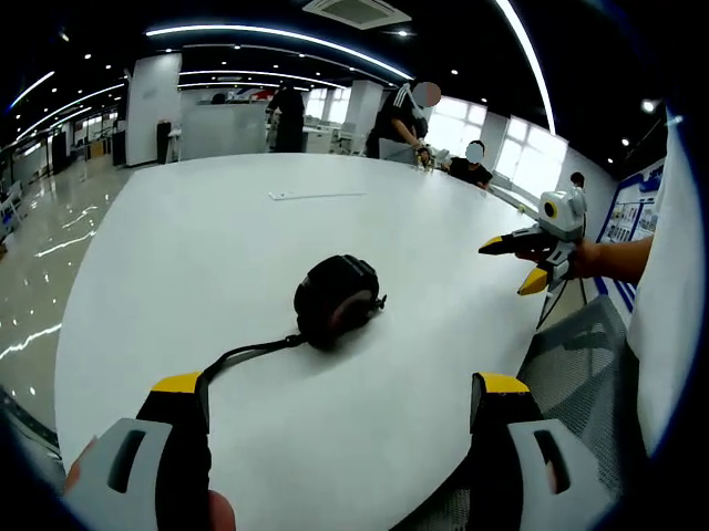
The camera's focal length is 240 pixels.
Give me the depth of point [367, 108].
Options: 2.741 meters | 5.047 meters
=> 5.047 meters
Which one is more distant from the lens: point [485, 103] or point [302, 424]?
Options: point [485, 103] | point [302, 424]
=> point [485, 103]
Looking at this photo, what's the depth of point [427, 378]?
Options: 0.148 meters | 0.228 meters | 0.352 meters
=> 0.228 meters
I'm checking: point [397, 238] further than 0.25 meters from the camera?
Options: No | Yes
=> Yes
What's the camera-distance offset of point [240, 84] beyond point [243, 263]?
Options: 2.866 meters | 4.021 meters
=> 4.021 meters
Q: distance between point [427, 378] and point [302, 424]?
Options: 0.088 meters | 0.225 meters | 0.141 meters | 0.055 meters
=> 0.141 meters
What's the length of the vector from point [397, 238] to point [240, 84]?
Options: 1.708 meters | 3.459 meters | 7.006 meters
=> 7.006 meters
